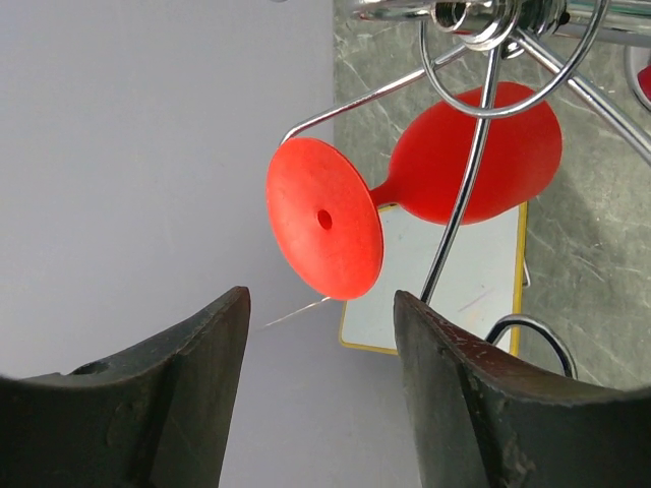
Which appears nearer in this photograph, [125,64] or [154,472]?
[154,472]

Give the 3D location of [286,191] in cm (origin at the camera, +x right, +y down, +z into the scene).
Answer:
(-1.8, -2.5, 18.3)

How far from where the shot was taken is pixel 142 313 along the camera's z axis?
1.967ft

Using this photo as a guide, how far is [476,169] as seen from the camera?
0.13 metres

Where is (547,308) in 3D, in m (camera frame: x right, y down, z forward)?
(0.261, 0.072, 0.463)

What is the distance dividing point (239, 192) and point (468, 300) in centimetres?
38.2

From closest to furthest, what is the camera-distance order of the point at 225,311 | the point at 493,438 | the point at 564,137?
the point at 493,438, the point at 225,311, the point at 564,137

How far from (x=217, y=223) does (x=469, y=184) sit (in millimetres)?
538

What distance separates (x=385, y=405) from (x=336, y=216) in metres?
0.48

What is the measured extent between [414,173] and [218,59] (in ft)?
1.45

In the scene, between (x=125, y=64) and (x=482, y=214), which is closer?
(x=482, y=214)

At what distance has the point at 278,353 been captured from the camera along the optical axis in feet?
2.24

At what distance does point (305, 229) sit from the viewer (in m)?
0.18

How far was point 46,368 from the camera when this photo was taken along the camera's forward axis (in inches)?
21.33

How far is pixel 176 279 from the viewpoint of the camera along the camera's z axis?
0.61m

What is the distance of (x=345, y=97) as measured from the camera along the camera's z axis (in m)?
0.64

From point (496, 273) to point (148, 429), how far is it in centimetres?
38.5

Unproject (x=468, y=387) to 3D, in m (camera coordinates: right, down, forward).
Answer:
(0.028, 0.027, 0.076)

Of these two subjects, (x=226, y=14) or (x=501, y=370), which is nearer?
(x=501, y=370)

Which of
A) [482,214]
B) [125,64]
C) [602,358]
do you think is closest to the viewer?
[482,214]

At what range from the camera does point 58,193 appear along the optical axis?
0.48m

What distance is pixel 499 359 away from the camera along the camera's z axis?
8.4 cm

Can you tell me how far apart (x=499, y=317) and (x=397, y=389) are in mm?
274
